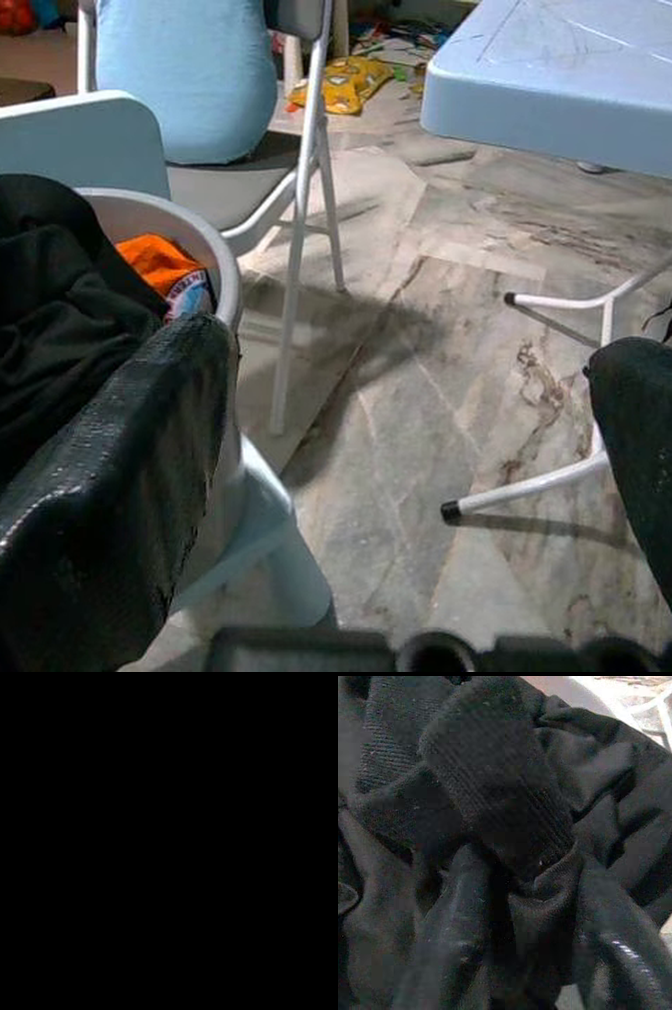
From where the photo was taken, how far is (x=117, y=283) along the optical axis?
440 mm

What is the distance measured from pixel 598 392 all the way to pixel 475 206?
1.487 meters

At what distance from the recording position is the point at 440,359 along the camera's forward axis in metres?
1.145

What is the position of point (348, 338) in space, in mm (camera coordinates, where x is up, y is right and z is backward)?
(-5, 26, -1191)

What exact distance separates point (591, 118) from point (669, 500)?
1.073 ft

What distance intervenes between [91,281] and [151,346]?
314 mm

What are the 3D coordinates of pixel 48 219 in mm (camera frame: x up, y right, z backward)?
(80, -196, -400)

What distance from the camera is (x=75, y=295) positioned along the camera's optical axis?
36.3 cm

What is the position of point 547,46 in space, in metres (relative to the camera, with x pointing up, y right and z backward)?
(0.196, 0.144, -0.373)

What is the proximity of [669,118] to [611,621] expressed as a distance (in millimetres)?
749

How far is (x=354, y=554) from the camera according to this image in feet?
2.900

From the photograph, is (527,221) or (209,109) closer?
(209,109)

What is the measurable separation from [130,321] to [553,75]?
0.304m

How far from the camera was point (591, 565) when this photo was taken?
85.4 cm

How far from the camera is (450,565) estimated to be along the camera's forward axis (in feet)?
2.844

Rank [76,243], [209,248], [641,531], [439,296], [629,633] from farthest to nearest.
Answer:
[439,296], [629,633], [209,248], [76,243], [641,531]

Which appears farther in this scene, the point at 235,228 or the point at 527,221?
the point at 527,221

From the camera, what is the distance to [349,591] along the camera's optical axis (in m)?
0.849

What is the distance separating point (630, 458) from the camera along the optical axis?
87 millimetres

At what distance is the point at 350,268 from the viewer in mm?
1345

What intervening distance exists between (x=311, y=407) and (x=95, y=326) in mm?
748

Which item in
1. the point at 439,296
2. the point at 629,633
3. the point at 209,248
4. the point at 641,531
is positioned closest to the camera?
the point at 641,531

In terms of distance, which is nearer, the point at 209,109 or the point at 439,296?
the point at 209,109
